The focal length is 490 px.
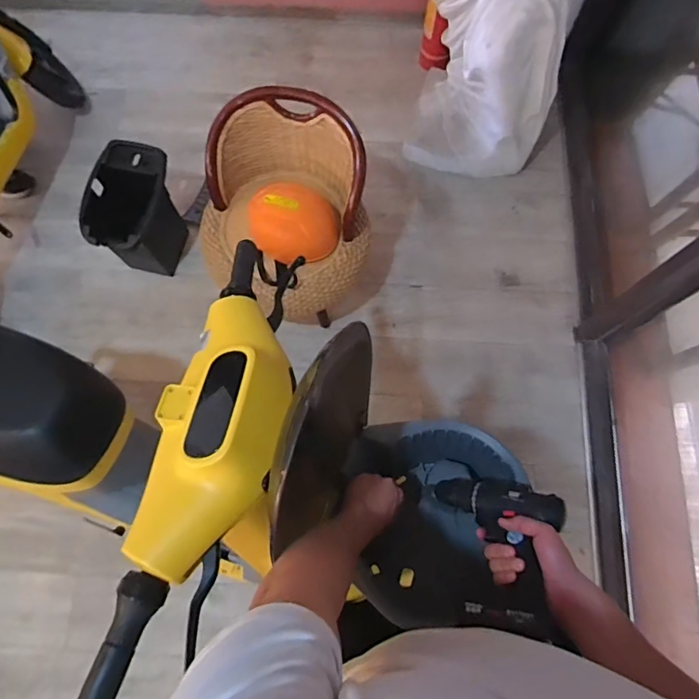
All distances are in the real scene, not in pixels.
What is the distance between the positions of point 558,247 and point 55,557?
1960mm

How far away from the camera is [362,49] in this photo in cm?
205.3

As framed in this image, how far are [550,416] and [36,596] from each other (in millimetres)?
1701

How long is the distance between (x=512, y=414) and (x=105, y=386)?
1268 mm

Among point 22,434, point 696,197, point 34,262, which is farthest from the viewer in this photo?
point 34,262

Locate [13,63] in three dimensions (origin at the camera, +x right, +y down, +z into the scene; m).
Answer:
(-1.102, -0.938, 1.613)

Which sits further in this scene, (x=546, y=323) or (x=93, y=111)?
(x=93, y=111)

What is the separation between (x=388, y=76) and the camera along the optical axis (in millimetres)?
2084

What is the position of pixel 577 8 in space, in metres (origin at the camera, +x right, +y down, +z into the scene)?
(0.834, -1.250, 1.804)

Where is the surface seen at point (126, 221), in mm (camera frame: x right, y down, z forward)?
(-712, -410, 1574)

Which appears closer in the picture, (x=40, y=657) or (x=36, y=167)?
(x=40, y=657)

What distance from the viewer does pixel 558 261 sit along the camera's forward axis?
5.872 ft

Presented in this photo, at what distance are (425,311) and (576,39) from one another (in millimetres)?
1206

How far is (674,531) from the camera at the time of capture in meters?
1.542

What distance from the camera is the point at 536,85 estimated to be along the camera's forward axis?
60.10 inches

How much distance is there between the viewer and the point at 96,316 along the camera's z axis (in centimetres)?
174.4

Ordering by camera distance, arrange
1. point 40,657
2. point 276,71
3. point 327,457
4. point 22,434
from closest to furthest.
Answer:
point 327,457 → point 22,434 → point 40,657 → point 276,71

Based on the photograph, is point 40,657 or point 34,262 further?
point 34,262

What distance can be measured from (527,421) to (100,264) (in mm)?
1632

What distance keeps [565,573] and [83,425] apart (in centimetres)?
86.9

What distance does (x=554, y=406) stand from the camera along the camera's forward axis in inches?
66.04

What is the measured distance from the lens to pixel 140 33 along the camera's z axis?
203.0 cm

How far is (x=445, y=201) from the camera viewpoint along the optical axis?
1819 mm
